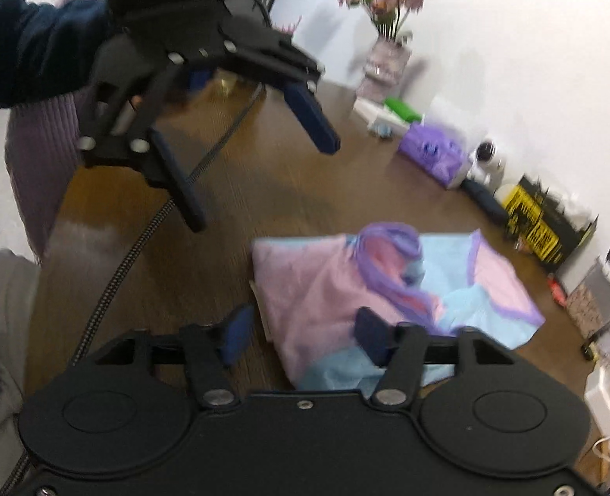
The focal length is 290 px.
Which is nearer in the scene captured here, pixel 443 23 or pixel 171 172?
pixel 171 172

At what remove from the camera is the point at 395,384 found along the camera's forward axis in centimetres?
6.1

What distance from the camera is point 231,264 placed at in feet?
0.664

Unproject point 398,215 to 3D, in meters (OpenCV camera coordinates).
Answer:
(0.116, -0.041, 0.351)

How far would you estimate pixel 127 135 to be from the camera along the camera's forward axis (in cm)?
10.8

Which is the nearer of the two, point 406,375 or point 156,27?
point 406,375

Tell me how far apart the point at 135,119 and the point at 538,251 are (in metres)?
0.667

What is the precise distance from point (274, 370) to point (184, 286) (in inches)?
3.05

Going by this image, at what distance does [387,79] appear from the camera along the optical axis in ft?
2.670

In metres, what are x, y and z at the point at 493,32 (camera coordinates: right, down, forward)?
(0.548, -0.617, 0.531)

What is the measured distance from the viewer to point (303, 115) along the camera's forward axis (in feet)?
0.571

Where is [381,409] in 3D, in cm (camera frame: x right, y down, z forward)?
(1.6, 3.4, 5.3)

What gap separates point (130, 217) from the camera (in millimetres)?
195

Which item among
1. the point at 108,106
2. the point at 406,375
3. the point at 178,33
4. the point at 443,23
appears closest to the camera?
the point at 406,375

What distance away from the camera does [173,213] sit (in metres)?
0.215

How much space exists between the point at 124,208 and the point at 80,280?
0.076 meters

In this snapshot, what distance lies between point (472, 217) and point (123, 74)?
53.1 centimetres

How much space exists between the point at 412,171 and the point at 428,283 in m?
0.312

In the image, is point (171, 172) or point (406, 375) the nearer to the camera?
point (406, 375)

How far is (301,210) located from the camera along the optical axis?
11.12 inches

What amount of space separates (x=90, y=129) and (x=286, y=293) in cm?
14.5

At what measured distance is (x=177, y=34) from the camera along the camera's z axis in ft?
0.414

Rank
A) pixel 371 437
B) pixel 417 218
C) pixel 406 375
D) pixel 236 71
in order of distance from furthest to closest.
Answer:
pixel 417 218, pixel 236 71, pixel 406 375, pixel 371 437
